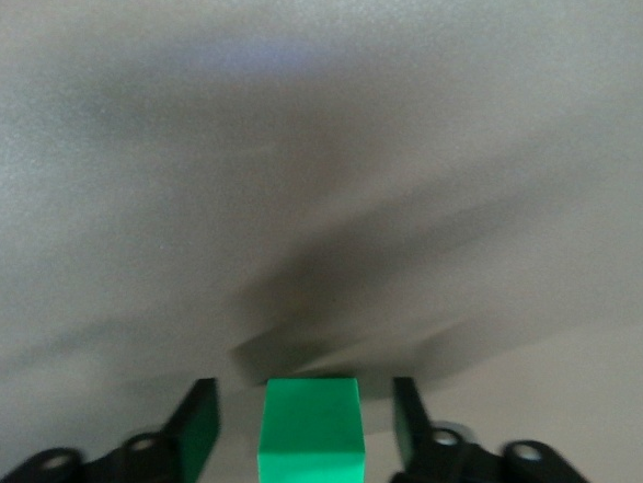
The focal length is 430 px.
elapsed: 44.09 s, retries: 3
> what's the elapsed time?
44.09 s
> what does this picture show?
A wrist-camera view of an open black gripper with a green block between its fingers, over a plain grey surface.
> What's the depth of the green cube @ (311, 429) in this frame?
6.0 in
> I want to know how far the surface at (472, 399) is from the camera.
7.0 in
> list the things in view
Green block, two black gripper fingers, grey surface
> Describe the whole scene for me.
A bright green block sits at the bottom centre of the view, between two black gripper fingers. The fingers are open, with a visible gap on each side of the block. Behind them is a plain greyish surface with soft, blurry shadows and a faint bluish sheen near the top.
